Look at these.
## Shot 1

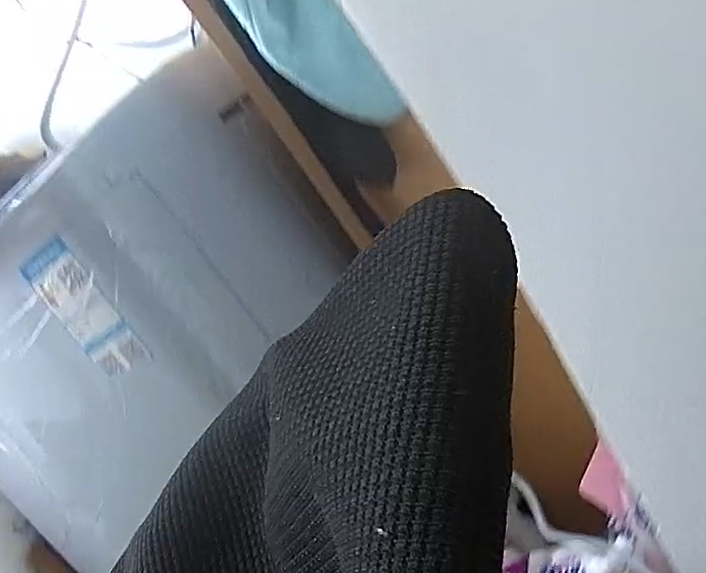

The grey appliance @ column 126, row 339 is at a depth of 0.71m.
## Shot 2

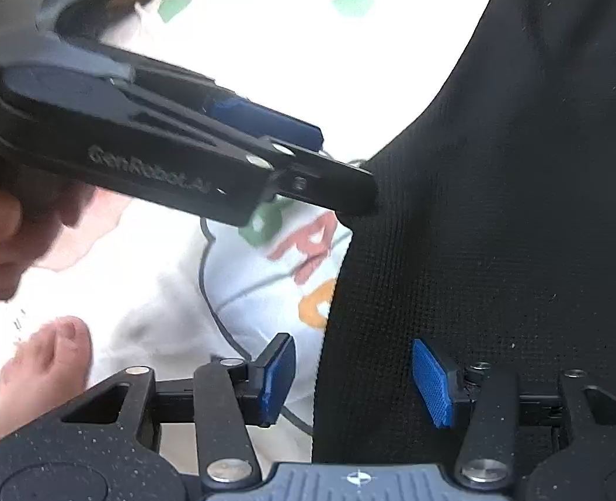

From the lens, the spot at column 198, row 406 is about 0.08m away.
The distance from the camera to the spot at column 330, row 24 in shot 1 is 0.70m.
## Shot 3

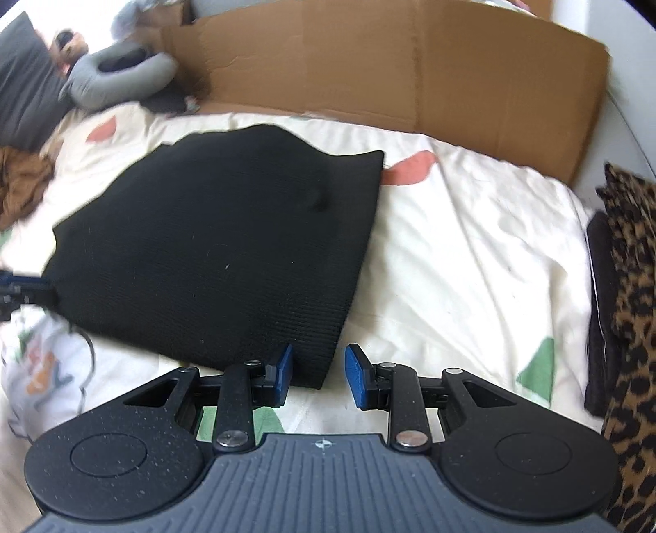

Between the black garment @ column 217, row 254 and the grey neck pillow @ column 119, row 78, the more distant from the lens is the grey neck pillow.
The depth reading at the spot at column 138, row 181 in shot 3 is 0.30m.
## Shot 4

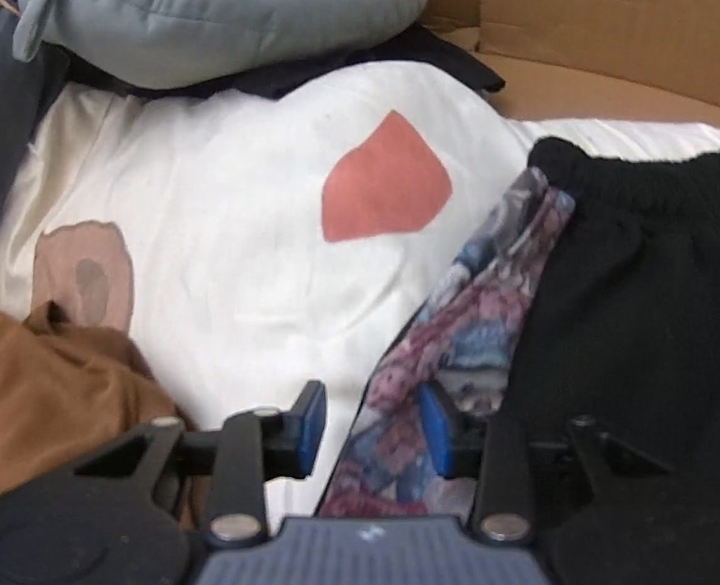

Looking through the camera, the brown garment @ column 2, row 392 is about 0.15m away.
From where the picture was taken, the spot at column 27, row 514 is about 0.05m away.
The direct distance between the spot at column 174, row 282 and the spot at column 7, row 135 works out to 0.16m.
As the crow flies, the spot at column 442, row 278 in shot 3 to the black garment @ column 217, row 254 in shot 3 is 0.17m.
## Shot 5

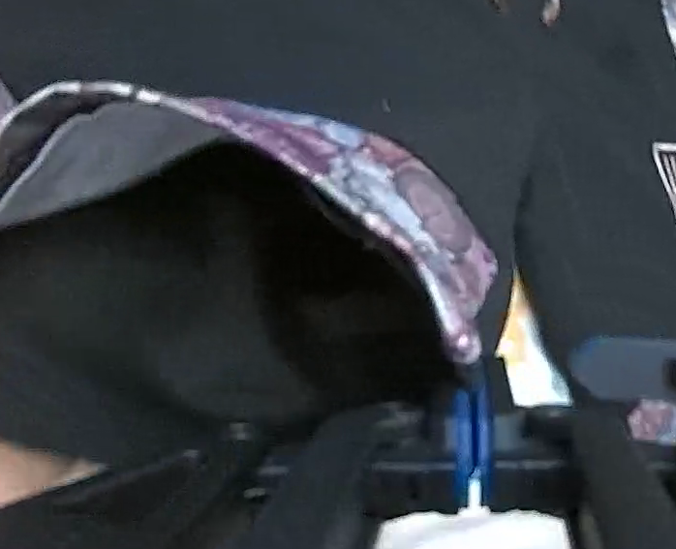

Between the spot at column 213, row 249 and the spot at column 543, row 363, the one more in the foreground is the spot at column 213, row 249.
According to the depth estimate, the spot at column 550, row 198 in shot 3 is 0.26m from the camera.
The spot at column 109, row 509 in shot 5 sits 0.08m from the camera.
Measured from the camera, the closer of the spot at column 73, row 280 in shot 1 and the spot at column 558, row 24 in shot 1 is the spot at column 558, row 24 in shot 1.
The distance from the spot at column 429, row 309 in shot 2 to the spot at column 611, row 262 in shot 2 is 0.09m.
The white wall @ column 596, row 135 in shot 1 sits 0.40m from the camera.
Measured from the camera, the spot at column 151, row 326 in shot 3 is 0.19m away.
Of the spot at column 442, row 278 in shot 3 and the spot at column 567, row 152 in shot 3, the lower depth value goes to the spot at column 442, row 278 in shot 3.
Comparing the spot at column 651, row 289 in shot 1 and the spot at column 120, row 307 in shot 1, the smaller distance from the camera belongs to the spot at column 651, row 289 in shot 1.
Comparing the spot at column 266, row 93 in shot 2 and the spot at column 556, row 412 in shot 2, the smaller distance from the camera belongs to the spot at column 556, row 412 in shot 2.
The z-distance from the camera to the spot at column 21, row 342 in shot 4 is 0.17m.
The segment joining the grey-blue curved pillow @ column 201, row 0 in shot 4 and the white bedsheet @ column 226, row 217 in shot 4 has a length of 0.12m.
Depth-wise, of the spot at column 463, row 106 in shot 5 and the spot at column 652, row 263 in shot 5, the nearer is the spot at column 463, row 106 in shot 5.
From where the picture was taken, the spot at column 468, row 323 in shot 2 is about 0.16m away.
